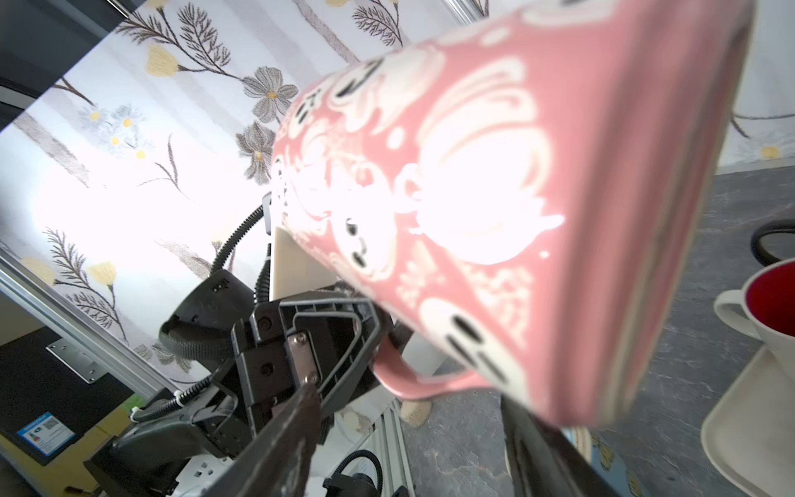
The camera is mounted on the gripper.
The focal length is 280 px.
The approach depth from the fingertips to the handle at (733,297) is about 6 in.
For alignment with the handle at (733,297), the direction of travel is right.
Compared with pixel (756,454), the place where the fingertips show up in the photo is higher.
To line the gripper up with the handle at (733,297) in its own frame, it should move 12 in right and 3 in down.
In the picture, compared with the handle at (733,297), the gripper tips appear lower.
